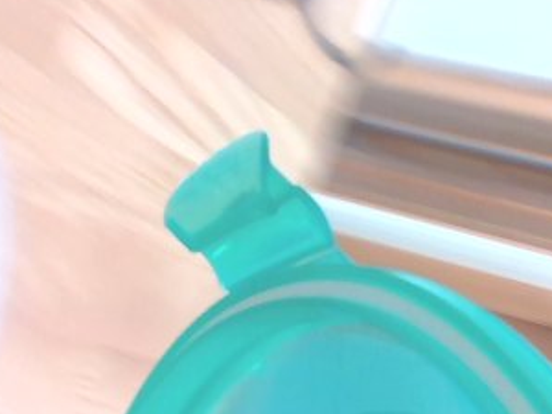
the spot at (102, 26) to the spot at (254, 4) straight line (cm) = 12.6
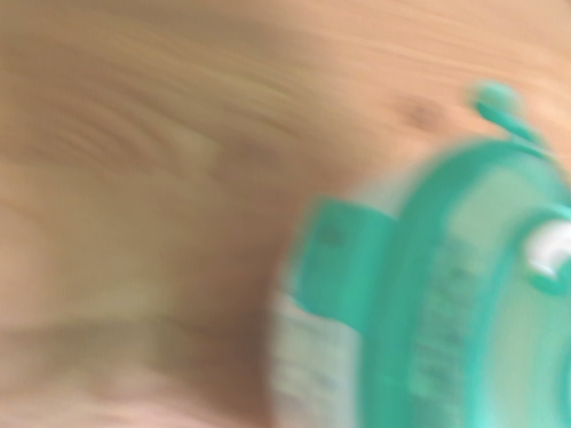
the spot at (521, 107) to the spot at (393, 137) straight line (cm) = 11.6
